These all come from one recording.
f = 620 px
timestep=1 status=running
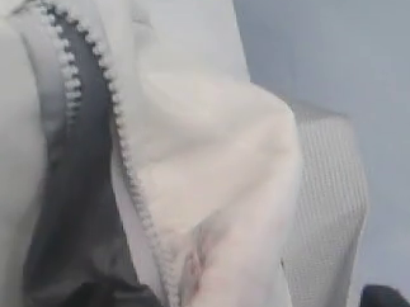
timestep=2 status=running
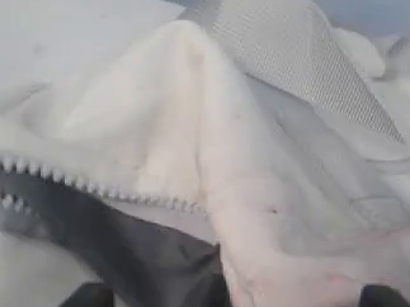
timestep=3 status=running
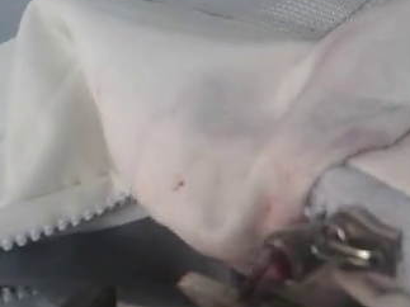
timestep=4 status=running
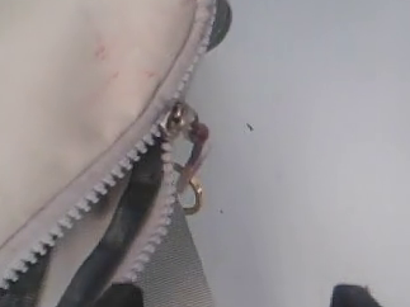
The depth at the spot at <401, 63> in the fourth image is 38 centimetres.
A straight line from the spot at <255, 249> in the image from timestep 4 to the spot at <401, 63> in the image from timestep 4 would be 16 centimetres long.
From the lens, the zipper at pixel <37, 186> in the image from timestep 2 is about 18 centimetres away.
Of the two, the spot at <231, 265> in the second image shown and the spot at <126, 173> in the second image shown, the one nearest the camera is the spot at <231, 265> in the second image shown.
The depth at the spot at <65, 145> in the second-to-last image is 16 centimetres.
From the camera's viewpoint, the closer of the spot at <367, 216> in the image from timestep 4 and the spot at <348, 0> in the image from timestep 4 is the spot at <367, 216> in the image from timestep 4.
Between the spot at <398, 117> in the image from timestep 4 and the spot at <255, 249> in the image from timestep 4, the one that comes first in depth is the spot at <255, 249> in the image from timestep 4.
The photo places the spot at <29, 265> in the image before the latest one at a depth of 15 centimetres.
